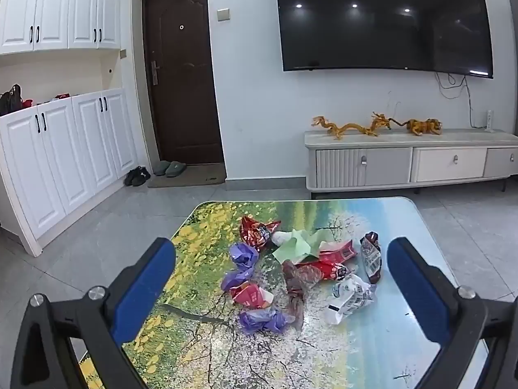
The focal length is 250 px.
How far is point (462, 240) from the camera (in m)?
1.011
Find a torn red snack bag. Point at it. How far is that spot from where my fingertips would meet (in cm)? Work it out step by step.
Where the fingertips would meet: at (281, 231), depth ≈ 13.1 cm
Torn red snack bag: at (256, 233), depth ≈ 47.8 cm
Ahead = object depth − fingertip depth = 47.8 − 13.1 = 34.7 cm
Right of the fingertips ≈ -4.9 cm
Down from the fingertips ≈ 9.8 cm
Distance = √(ahead² + right² + down²) = √(34.7² + (-4.9)² + 9.8²) = 36.4 cm
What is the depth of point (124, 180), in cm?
206.7
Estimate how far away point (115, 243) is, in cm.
123.8
